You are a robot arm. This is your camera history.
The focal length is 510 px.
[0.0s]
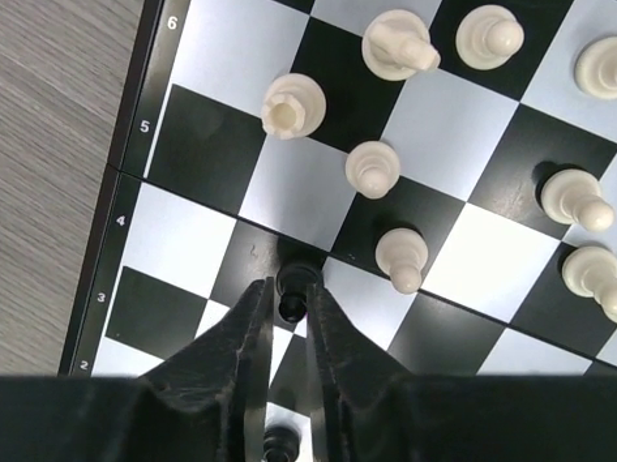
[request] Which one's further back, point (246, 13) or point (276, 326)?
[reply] Point (276, 326)
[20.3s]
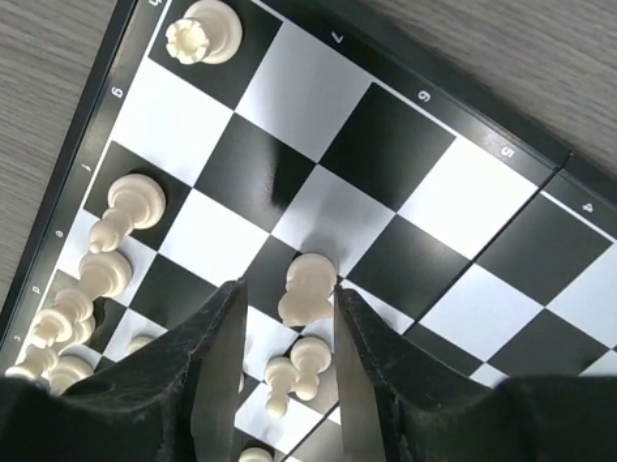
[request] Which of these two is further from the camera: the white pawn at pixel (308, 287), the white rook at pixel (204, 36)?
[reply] The white pawn
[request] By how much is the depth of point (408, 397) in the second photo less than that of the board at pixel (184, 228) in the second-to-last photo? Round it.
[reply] 10 centimeters
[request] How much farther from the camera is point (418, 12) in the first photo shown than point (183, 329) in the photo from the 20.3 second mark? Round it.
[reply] 3 centimeters
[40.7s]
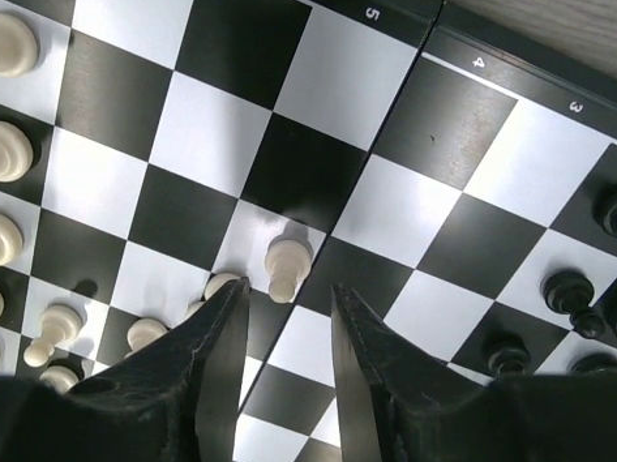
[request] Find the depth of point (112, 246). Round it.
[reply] 18 centimeters
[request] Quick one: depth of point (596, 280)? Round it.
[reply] 18 centimeters
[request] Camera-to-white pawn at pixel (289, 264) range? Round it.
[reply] 17 centimeters
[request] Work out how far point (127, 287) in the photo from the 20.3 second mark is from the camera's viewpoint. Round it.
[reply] 20 centimeters
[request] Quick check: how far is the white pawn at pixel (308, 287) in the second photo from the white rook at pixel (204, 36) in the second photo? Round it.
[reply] 9 centimeters
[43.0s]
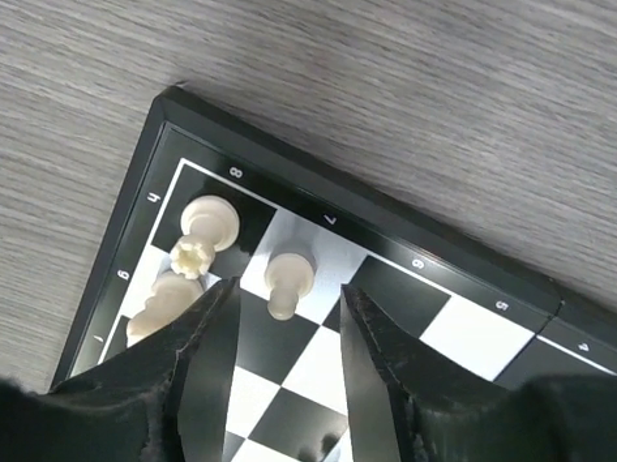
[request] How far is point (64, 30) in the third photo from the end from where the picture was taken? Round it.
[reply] 17 centimeters
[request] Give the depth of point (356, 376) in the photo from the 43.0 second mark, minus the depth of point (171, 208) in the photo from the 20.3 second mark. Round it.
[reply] -7 centimeters
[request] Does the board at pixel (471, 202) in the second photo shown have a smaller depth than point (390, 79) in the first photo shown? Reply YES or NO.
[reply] NO
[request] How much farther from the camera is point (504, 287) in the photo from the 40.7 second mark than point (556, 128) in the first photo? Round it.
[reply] 3 centimeters
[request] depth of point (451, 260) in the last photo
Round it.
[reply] 16 centimeters
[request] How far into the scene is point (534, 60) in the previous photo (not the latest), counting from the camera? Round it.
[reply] 14 centimeters
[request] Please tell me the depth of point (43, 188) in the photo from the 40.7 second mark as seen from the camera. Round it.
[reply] 17 centimeters
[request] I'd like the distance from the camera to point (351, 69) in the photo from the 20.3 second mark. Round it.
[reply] 15 centimeters
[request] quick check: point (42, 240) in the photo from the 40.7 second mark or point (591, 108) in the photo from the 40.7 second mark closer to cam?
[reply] Point (591, 108) in the photo from the 40.7 second mark
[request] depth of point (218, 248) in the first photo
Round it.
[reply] 17 centimeters
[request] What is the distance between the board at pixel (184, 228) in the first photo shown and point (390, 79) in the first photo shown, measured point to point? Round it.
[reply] 8 centimeters
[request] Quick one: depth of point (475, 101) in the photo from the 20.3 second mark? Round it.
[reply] 15 centimeters
